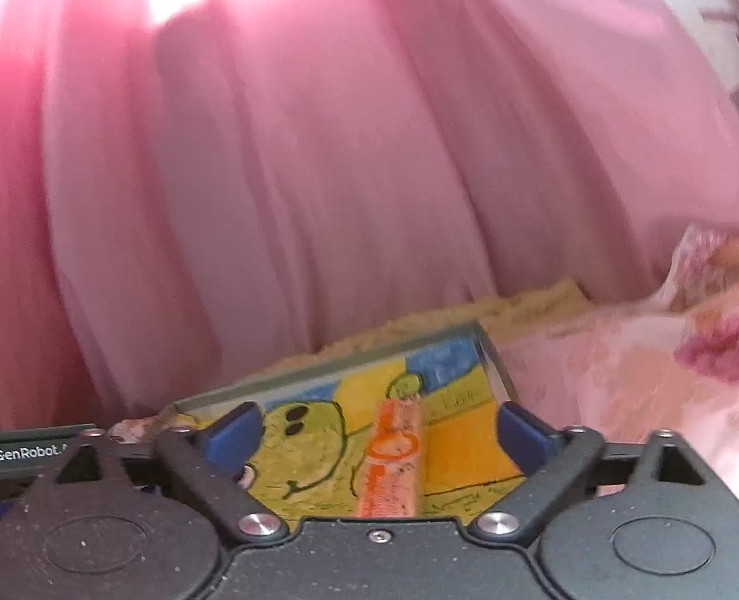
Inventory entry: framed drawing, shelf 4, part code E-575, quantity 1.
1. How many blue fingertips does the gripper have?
The gripper has two blue fingertips.
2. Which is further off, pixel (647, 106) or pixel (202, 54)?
Of pixel (647, 106) and pixel (202, 54), the camera is farther from pixel (202, 54).
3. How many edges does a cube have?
A cube has twelve edges.
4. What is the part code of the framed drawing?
The part code is E-575.
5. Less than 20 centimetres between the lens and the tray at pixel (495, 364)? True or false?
false
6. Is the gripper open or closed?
The gripper is open.
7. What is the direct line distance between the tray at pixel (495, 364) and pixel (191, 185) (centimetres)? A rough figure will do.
Measured point to point, the tray at pixel (495, 364) and pixel (191, 185) are 43 centimetres apart.
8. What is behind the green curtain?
The curtain is pink rather than green, and what is behind it can't be seen.
